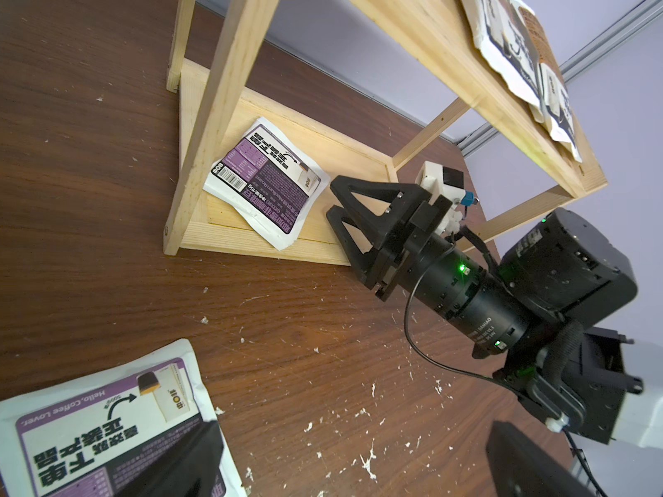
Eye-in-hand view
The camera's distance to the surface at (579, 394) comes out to 19 cm.
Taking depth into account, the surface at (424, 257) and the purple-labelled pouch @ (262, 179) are 16 cm apart.
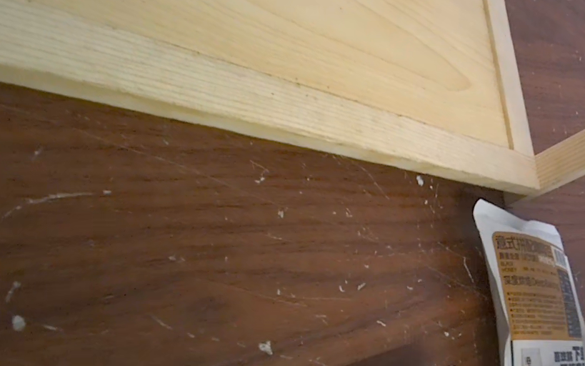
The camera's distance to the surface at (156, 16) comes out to 18 cm.
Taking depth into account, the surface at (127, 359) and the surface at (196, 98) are 8 cm apart.
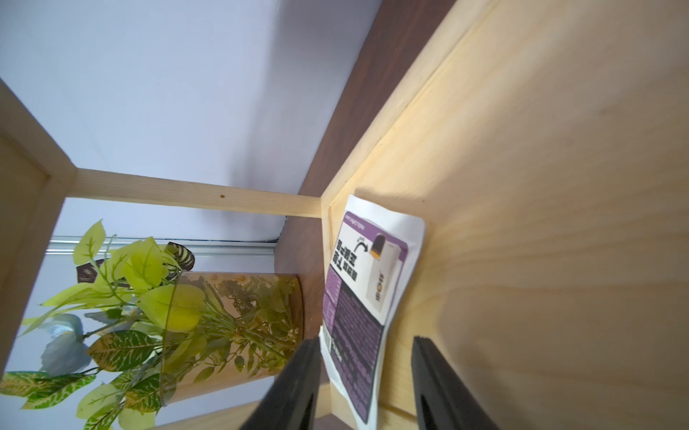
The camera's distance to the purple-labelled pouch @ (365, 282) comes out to 14 cm.
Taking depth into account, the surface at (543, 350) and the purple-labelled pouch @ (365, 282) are 9 cm apart.
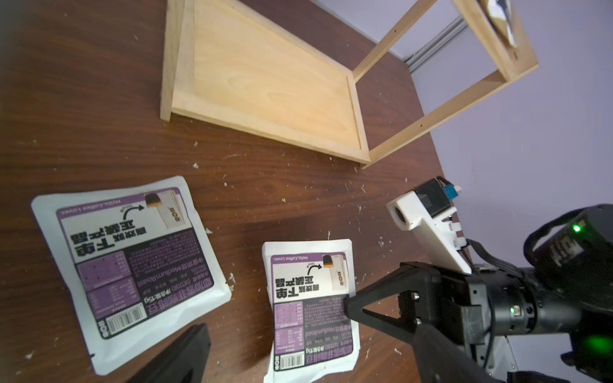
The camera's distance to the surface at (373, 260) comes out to 34 cm.
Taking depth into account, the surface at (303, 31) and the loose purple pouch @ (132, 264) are 43 cm apart.
